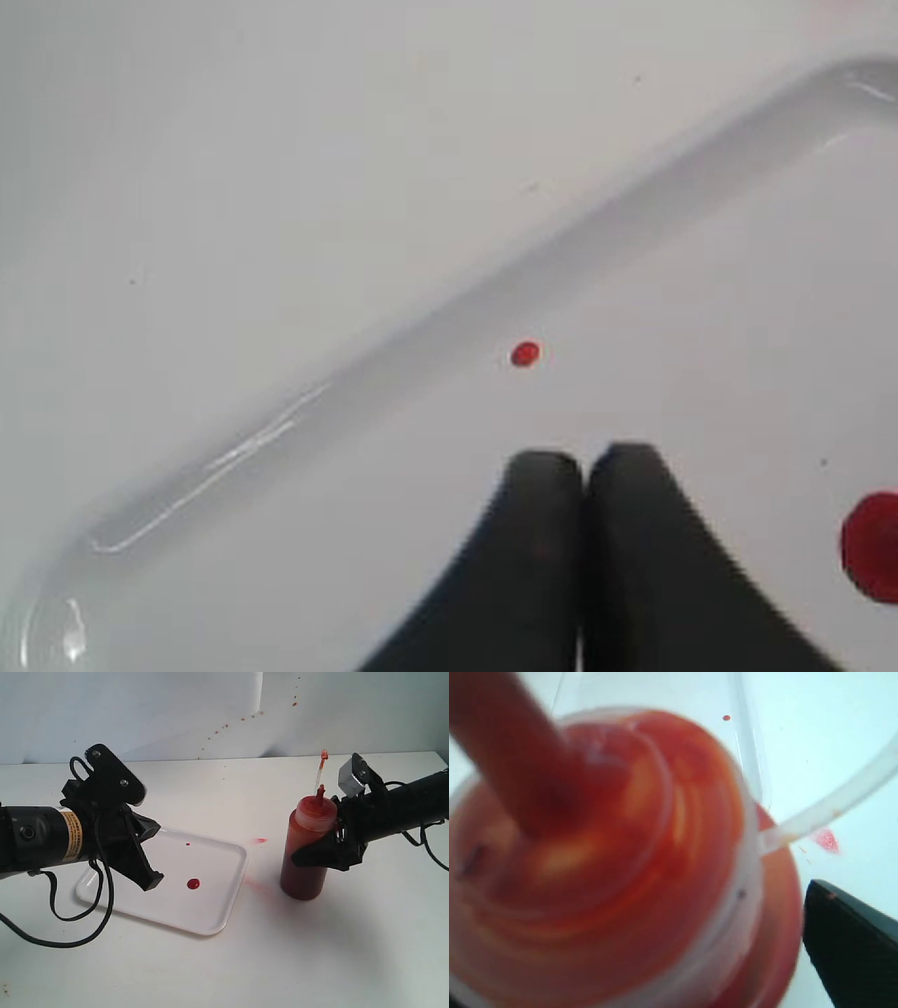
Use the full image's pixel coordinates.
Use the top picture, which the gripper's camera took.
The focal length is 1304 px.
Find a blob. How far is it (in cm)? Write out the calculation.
Pixel: (896, 550)
Endpoints: (895, 492), (895, 606)
Size in pixels = 606 - 492 = 114 px
Actual size ≈ 2.2 cm
Distance from the camera = focal length × actual size / size in pixels = 1304 × 2.2 / 114 = 25.2 cm
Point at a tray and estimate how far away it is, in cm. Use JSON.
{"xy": [870, 80], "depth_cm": 31.5}
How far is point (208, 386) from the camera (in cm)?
33.2
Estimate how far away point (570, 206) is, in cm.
32.0
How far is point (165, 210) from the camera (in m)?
0.367
